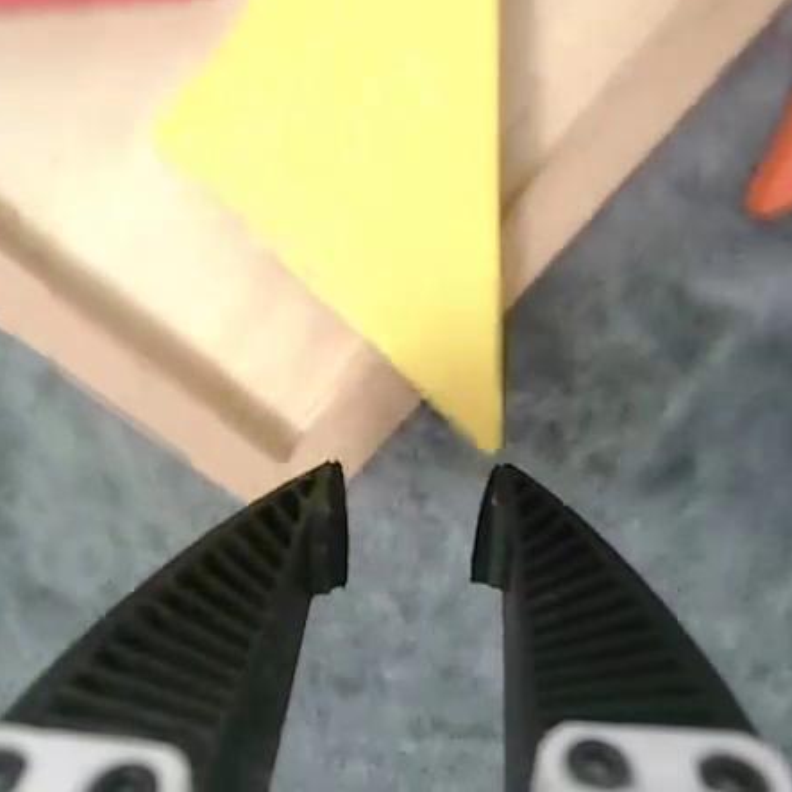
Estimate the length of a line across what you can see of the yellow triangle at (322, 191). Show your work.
Actual size ≈ 4.4 cm
Opposite edges: (214, 192), (498, 190)
Size in the image = √((498 - 214)² + (192 - 190)²) = 284 px
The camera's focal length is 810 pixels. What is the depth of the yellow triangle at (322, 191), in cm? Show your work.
Distance from the camera = focal length · actual size / size in the image = 810 · 4.4 / 284 = 12.5 cm
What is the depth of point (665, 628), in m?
0.091
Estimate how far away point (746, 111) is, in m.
0.127
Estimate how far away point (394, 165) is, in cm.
12.6
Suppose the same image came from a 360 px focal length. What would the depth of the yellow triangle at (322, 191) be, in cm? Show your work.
Distance from the camera = focal length · actual size / size in the image = 360 · 4.4 / 284 = 5.6 cm
